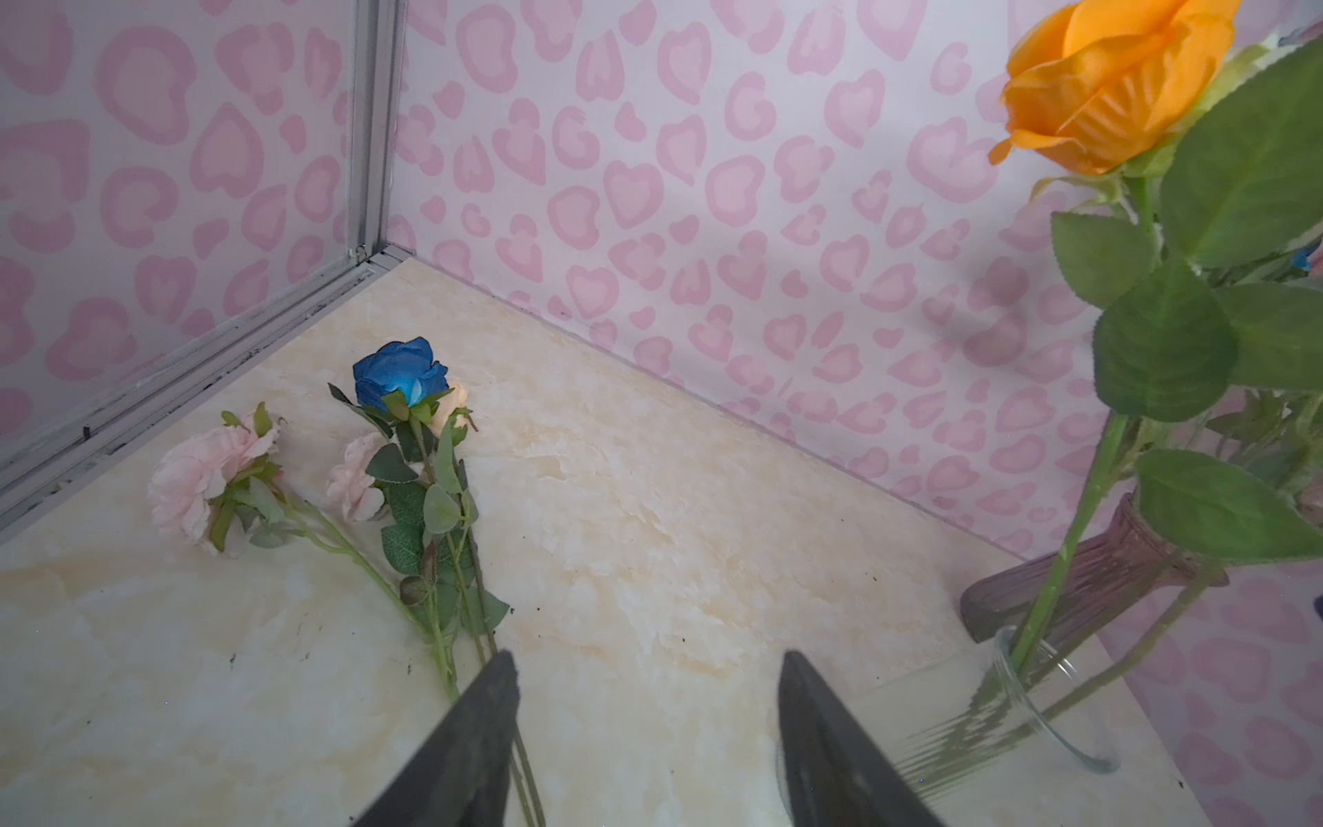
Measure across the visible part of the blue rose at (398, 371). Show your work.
Real span: about 4.0 cm
Endpoints: (391, 341), (404, 394)
Apparent span = sqrt((404 - 391)^2 + (394 - 341)^2) = 55 px
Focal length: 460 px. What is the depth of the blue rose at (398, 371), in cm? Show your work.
Distance = focal length * real span / apparent span = 460 * 4.0 / 55 = 33.5 cm
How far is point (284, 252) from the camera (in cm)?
51.0
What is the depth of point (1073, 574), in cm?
50.1
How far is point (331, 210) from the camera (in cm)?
55.2
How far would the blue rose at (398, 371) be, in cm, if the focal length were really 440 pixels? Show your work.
Distance = focal length * real span / apparent span = 440 * 4.0 / 55 = 32.0 cm
